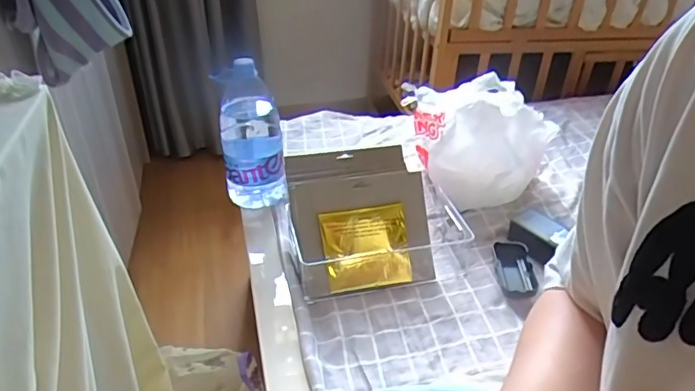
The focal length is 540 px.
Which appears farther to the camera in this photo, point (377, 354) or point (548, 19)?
point (548, 19)

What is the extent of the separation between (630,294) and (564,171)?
82.5cm

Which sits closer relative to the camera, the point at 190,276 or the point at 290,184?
the point at 290,184

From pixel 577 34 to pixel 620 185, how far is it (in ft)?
4.03

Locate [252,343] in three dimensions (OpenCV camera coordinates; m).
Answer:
(-0.266, 0.418, 1.512)

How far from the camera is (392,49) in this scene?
178.0 centimetres

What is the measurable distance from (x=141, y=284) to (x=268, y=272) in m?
0.48

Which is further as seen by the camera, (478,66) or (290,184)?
(478,66)

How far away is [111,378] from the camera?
676mm

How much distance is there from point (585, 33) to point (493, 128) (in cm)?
66.4

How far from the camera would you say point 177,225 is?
1.51m

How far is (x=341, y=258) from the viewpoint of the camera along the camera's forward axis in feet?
2.54

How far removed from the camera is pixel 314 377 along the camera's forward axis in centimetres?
63.0

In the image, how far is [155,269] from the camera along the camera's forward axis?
139.4 centimetres

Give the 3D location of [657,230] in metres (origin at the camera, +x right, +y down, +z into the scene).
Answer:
(0.144, 0.016, 0.250)

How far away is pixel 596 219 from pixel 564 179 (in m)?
0.71

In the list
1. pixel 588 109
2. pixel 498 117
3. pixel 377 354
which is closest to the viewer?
pixel 377 354

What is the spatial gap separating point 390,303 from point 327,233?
0.439 feet

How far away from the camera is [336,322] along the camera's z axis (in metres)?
0.72

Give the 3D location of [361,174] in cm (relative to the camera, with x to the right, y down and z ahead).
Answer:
(2.2, -3.2, 82.2)

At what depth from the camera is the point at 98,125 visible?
47.03 inches

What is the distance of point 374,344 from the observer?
0.70 m

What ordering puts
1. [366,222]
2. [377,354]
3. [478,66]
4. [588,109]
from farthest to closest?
[478,66] > [588,109] > [366,222] > [377,354]
